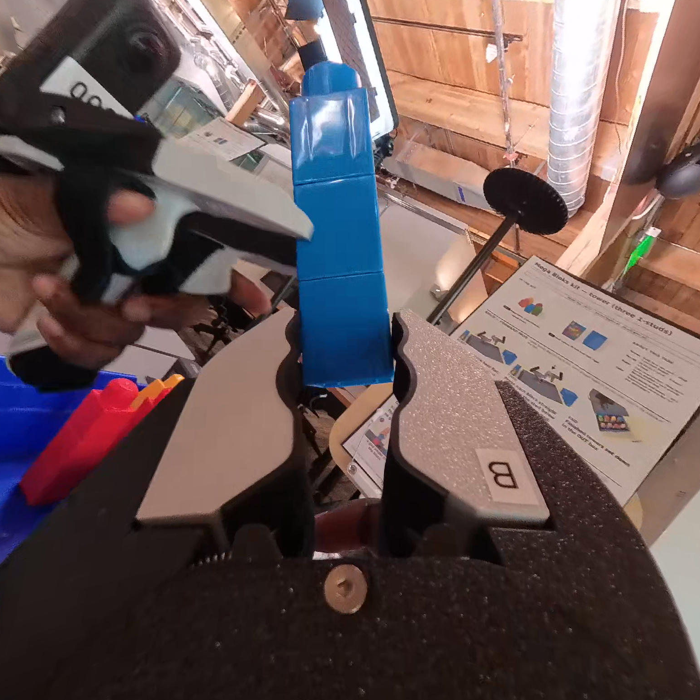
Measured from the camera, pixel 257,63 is 428.8 cm away.
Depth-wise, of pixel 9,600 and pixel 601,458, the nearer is pixel 9,600.
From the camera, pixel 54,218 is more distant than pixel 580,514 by 7.5 cm.
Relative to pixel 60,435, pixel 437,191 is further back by 351.0 cm.
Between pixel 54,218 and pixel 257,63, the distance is 548.2 cm.
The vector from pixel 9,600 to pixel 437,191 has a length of 430.0 cm.
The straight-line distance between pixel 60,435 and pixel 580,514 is 41.6 cm.
